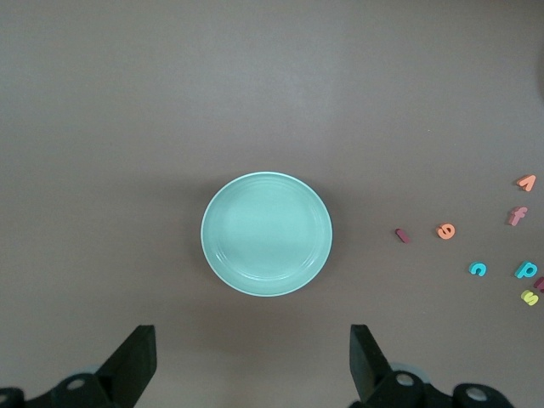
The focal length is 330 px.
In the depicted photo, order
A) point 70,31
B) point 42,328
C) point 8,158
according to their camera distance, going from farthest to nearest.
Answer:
point 42,328 > point 8,158 > point 70,31

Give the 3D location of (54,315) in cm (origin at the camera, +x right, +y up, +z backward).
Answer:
(-37.0, -18.2, -54.9)

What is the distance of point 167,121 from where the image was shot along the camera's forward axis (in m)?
0.48

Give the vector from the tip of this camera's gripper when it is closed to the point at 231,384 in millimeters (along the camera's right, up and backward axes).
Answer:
(-67, -256, -424)

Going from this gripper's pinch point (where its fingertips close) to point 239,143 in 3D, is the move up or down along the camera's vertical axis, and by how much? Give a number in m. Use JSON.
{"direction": "up", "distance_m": 0.158}

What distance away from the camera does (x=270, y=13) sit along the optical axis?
1.476 ft

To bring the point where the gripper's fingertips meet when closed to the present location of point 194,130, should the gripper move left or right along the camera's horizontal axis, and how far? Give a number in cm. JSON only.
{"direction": "left", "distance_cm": 10.8}

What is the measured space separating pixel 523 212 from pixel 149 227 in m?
0.59

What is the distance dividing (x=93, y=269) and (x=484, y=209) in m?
0.64

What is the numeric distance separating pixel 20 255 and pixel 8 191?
0.341 feet

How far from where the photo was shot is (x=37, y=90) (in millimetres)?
468

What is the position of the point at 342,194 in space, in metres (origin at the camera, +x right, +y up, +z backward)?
(0.106, 0.021, -0.511)

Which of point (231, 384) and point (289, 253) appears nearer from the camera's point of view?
point (289, 253)

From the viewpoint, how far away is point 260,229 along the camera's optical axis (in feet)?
1.70

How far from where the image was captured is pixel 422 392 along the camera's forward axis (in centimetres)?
9.9

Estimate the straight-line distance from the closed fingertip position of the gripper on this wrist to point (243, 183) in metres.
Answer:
0.34

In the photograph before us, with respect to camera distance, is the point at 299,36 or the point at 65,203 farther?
the point at 65,203

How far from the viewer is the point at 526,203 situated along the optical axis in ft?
1.70

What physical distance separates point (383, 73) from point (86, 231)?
20.14 inches

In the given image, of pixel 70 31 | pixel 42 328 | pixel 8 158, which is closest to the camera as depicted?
pixel 70 31

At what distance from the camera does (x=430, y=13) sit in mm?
454

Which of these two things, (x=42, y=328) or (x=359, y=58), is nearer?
(x=359, y=58)

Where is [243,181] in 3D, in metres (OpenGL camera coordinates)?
(-0.046, 0.039, -0.487)

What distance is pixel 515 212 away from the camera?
0.52m

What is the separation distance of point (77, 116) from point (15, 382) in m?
0.48

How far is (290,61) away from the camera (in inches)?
18.30

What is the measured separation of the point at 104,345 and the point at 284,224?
37.8 centimetres
